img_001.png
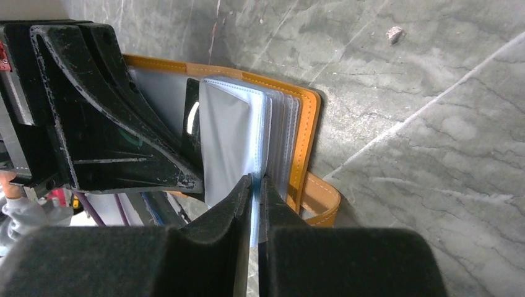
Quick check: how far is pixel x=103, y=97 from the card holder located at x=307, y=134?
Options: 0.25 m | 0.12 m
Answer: 0.12 m
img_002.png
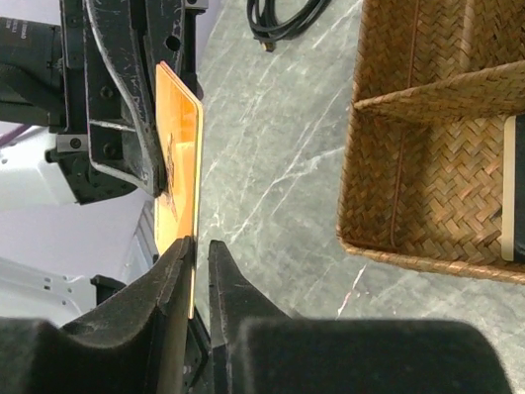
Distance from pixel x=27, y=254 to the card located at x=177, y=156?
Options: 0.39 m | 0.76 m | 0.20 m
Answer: 0.76 m
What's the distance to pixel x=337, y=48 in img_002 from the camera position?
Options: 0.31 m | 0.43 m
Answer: 0.43 m
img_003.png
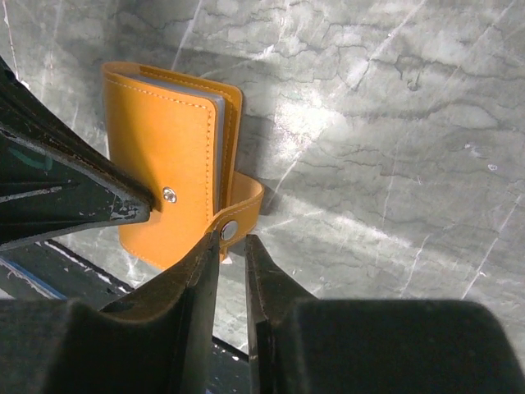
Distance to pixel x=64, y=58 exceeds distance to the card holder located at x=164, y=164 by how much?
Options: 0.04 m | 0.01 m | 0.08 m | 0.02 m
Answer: 0.04 m
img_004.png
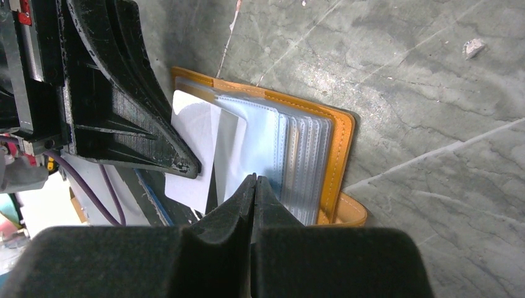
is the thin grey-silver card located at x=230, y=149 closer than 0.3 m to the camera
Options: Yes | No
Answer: Yes
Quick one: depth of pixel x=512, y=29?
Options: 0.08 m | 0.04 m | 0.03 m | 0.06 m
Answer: 0.08 m
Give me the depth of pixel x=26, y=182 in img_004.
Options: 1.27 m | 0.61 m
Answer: 1.27 m
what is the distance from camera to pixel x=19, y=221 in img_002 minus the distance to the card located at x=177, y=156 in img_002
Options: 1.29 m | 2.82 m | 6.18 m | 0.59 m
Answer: 0.59 m
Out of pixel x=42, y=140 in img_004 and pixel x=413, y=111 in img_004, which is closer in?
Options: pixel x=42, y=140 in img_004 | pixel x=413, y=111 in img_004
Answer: pixel x=413, y=111 in img_004
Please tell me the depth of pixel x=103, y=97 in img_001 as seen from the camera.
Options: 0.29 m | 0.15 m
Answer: 0.15 m
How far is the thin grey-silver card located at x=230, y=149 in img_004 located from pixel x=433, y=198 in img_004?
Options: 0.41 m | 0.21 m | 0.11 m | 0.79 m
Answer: 0.11 m
